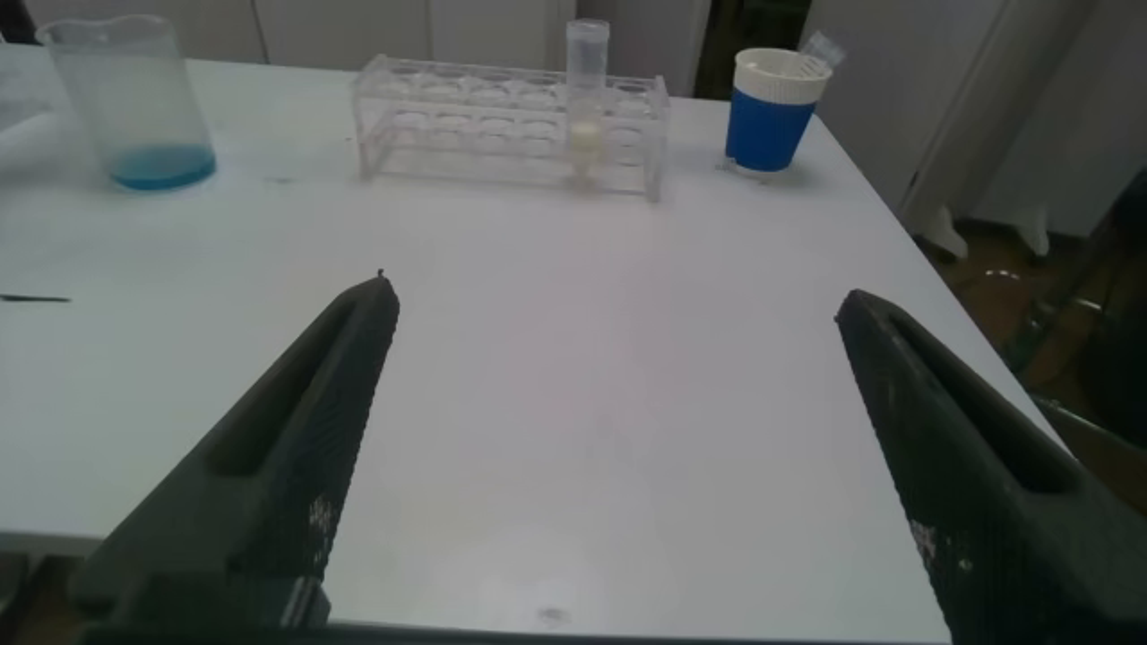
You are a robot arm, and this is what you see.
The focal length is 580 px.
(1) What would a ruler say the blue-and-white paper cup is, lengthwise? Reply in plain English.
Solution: Best guess, 10.2 cm.
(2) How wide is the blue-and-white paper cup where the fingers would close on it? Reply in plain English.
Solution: It measures about 6.2 cm.
